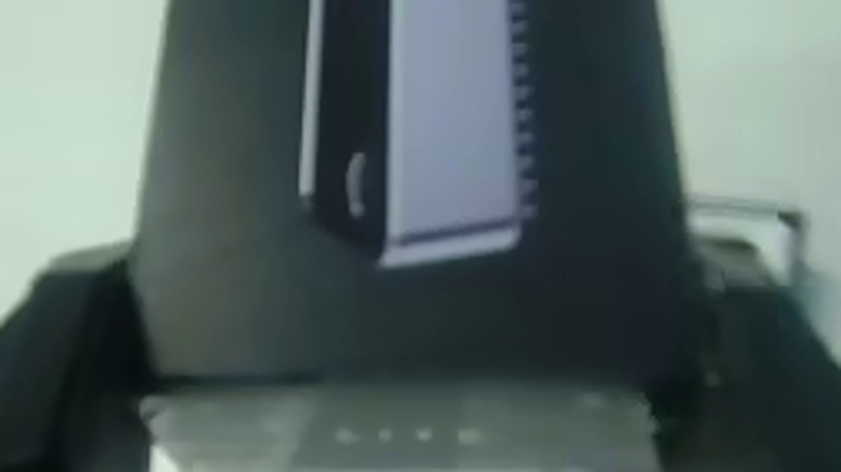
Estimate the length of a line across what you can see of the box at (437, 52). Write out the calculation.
True size ≈ 5.3 cm
Edge pixels: (165, 63), (660, 43)
Size in the image = √((660 - 165)² + (63 - 43)²) = 495 px
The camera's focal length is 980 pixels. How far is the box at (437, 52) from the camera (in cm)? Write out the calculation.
Depth = focal length × true size / size in the image = 980 × 5.3 / 495 = 10.5 cm
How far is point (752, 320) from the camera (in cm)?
9.1
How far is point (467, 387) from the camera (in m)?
0.090
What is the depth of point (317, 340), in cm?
9.2
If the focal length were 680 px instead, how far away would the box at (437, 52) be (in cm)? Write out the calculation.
Depth = focal length × true size / size in the image = 680 × 5.3 / 495 = 7.3 cm
